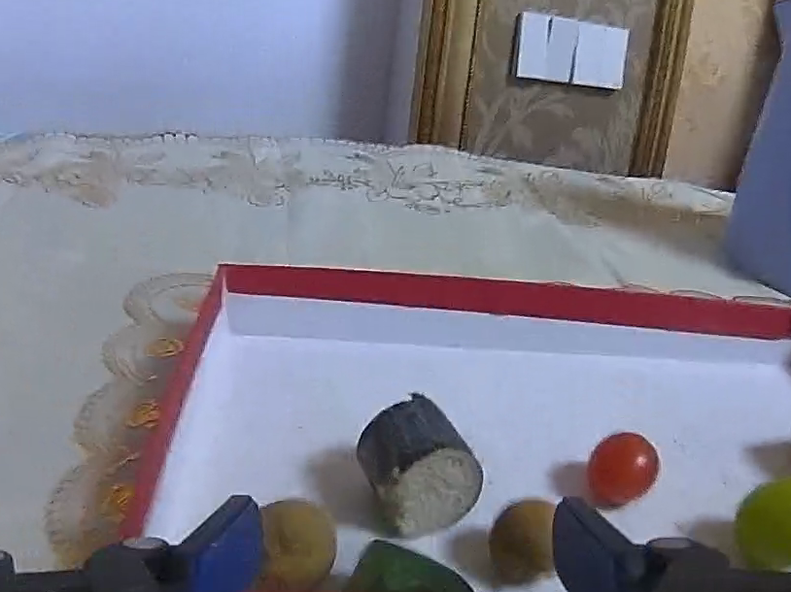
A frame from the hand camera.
[request] To put a marker next to the red tomato at (623, 466) on the side nearest the dark cut cylinder at (420, 463), should it go on the right or left of the red tomato at (623, 466) in the photo?
[reply] Left.
[request] To swap the red tomato at (623, 466) and the green tomato at (780, 524), which way should someone at the camera slide the red tomato at (623, 466), left or right?
[reply] Right.
[request] As a shutter curtain closes across the frame starting from the right, which is hidden last, the green tomato at (780, 524) or the dark cut cylinder at (420, 463)?
[reply] The dark cut cylinder.
